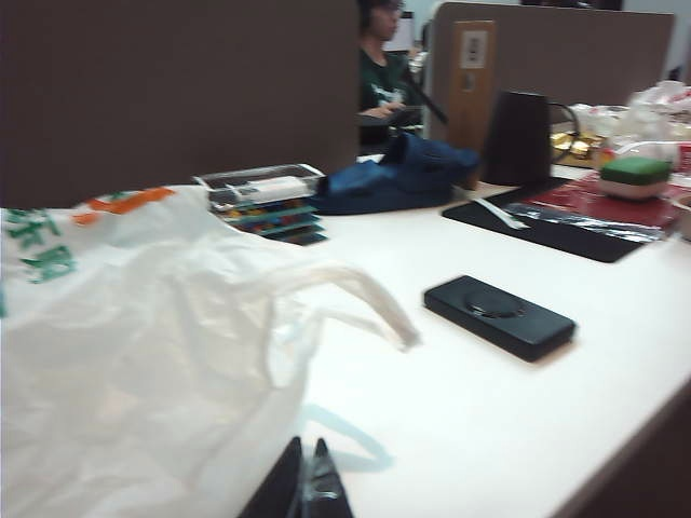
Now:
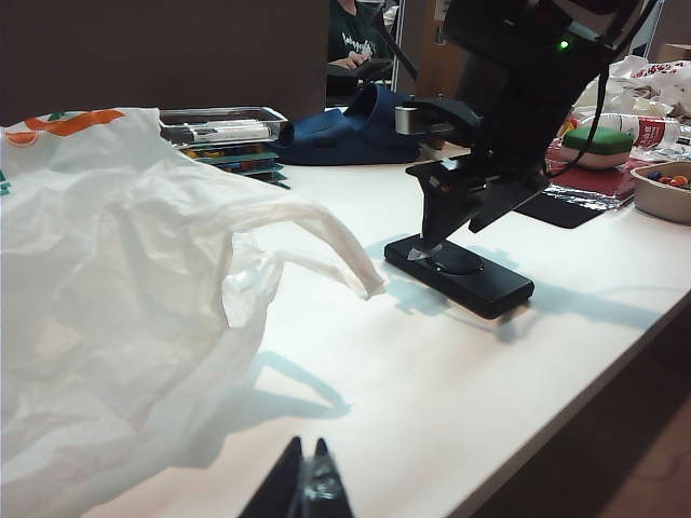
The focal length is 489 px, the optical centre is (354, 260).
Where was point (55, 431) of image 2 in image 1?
[117, 492]
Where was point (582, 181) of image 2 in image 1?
[622, 213]
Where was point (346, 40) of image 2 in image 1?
[376, 90]
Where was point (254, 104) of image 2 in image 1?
[292, 162]
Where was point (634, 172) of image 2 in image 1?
[675, 200]
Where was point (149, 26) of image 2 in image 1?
[193, 98]
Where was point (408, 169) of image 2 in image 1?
[443, 213]
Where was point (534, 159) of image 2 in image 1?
moved
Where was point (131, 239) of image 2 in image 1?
[182, 307]
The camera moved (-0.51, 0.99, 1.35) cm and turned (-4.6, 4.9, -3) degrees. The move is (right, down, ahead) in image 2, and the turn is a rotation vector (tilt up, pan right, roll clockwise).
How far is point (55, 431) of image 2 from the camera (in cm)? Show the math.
In image 1: (117, 492)
Lens distortion: small
With the camera's turn undone = (117, 492) rotated by (4.6, -4.9, 3) degrees = (61, 441)
Parallax in y = 441 − 431 = 10 px
Pixels from centre = 441 − 260 = 181 px
Depth = (focal length × move down − pixels from centre × move ahead) ÷ parallax = (489 × 0.99 − 181 × 1.35) ÷ 10 = (484.11 − 244.35) ÷ 10 = 239.76 ÷ 10 = 24.0 cm
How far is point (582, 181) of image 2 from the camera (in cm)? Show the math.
In image 1: (622, 213)
Lens distortion: small
With the camera's turn undone = (622, 213) rotated by (4.6, -4.9, 3) degrees = (575, 188)
Parallax in x = 575 − 582 = -7 px, too small to triangulate
Depth by eye ≈ 77.7 cm
